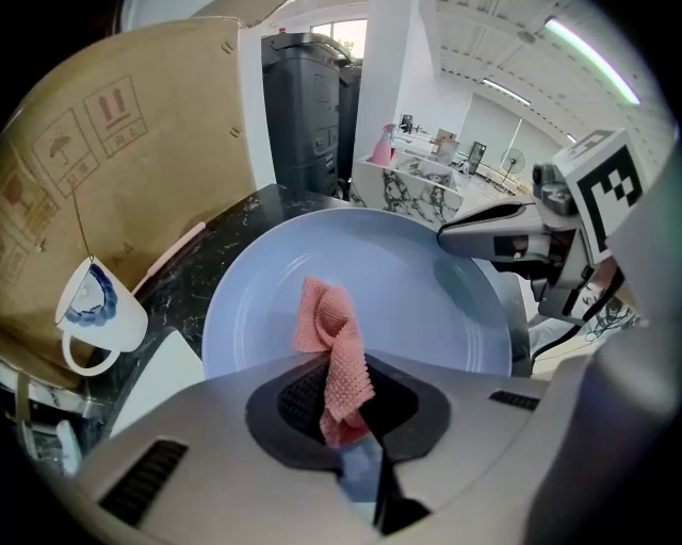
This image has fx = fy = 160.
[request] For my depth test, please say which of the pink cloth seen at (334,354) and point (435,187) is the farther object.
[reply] point (435,187)
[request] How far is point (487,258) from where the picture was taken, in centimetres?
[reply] approximately 11.7 centimetres
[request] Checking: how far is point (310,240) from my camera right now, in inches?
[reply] approximately 6.9 inches
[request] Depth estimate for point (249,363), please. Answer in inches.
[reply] approximately 4.3 inches
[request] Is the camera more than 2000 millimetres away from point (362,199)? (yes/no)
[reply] no
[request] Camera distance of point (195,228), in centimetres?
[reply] approximately 19.4 centimetres
